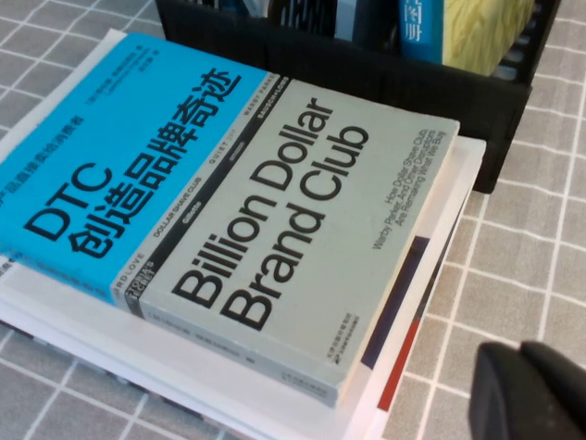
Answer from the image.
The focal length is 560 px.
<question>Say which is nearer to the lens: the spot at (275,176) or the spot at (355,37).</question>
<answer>The spot at (275,176).</answer>
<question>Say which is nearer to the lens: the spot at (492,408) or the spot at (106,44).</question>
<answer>The spot at (492,408).</answer>
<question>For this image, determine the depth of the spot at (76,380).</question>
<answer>32.5 centimeters.</answer>
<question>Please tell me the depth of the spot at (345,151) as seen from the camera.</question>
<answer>33.1 centimeters.</answer>
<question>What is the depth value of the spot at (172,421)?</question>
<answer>31.0 centimeters.</answer>
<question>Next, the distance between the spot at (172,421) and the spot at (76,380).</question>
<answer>6.4 centimeters.</answer>
